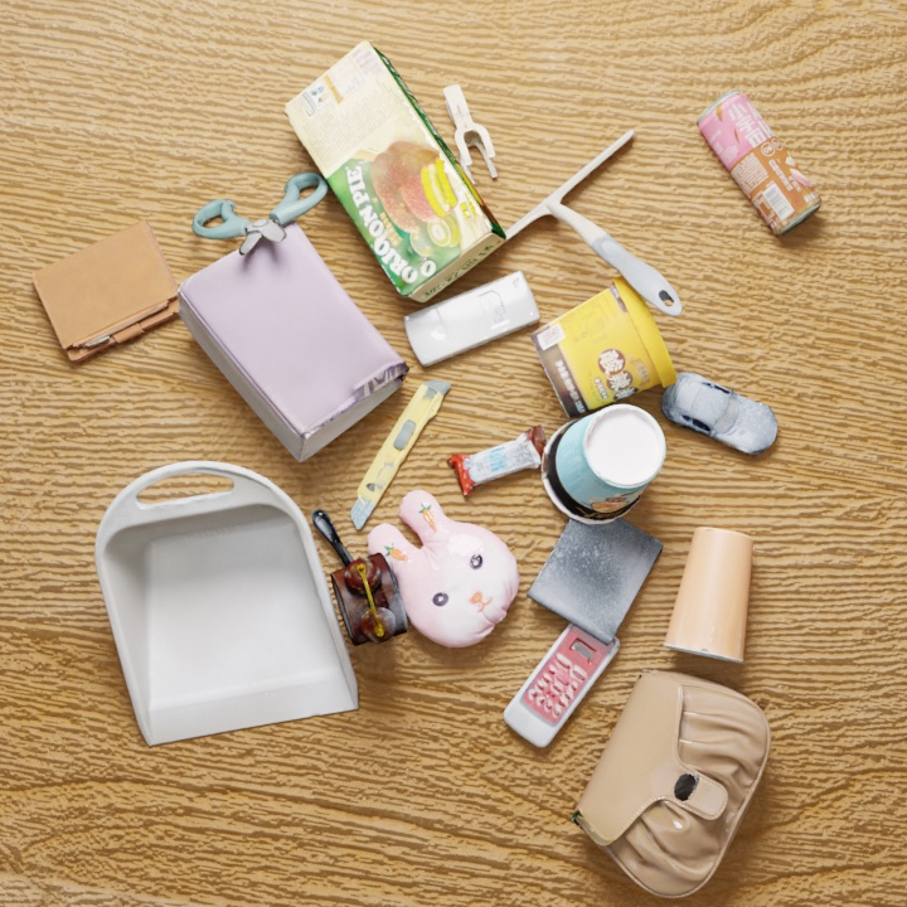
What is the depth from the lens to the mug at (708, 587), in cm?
113.6
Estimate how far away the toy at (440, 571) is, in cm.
115.1
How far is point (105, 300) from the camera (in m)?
1.169
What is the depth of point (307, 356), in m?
1.095
